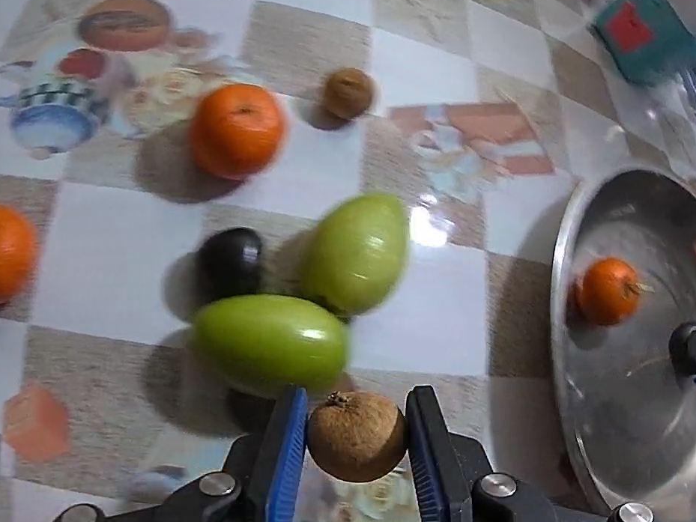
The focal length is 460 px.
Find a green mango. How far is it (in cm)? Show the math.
Location: (266, 342)
Edges: (193, 346), (348, 346)
Span in the image = 348 − 193 = 155 px
True span ≈ 5.3 cm
Distance from the camera = focal length × true span / span in the image = 460 × 5.3 / 155 = 15.7 cm
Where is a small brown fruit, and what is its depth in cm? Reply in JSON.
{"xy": [357, 430], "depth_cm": 10.9}
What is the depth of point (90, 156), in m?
0.17
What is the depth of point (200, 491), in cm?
7.1
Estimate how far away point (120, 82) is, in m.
0.18
